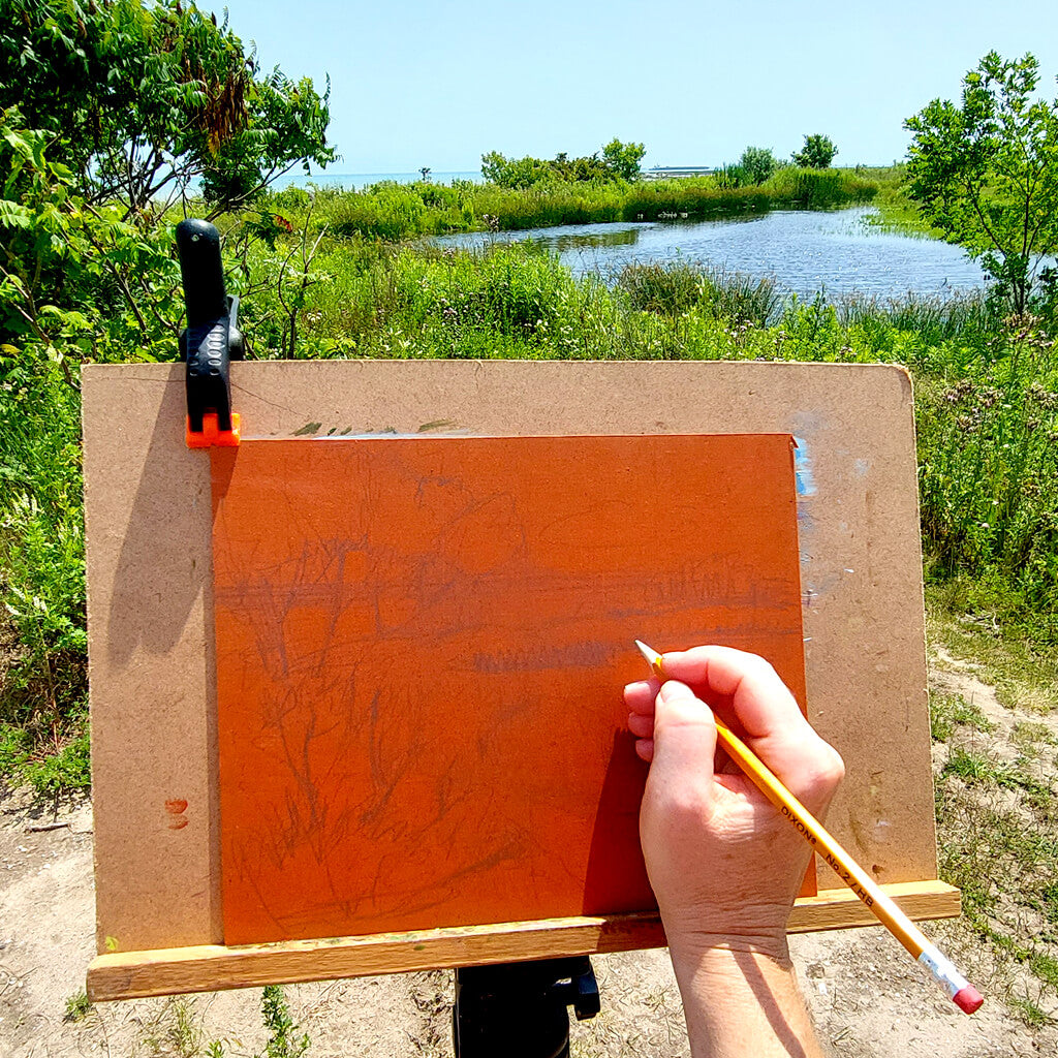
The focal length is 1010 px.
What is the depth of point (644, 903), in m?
0.462
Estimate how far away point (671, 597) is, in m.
0.473
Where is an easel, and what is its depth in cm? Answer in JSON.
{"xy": [478, 402], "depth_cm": 47.2}
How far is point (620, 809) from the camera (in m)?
0.463
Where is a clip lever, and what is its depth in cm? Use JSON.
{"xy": [209, 337], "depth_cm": 44.1}
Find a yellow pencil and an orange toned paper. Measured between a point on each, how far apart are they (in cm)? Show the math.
Yellow pencil: at (839, 862), depth ≈ 38.0 cm
Orange toned paper: at (470, 663), depth ≈ 45.8 cm
Difference in the image plane ≈ 15.6 cm
Depth difference = 45.8 - 38.0 = 7.8 cm
Straight-line distance = sqrt(difference in the image plane^2 + depth difference^2) = sqrt(15.6^2 + 7.8^2) = 17.4 cm
